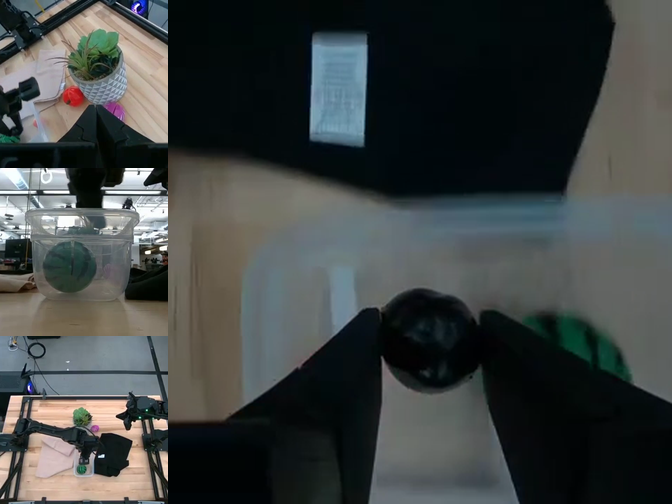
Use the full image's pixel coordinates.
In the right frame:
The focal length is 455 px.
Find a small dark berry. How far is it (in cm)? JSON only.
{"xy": [430, 340], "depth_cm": 10.0}
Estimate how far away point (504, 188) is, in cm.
22.3
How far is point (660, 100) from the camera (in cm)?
24.7
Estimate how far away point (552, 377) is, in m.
0.071
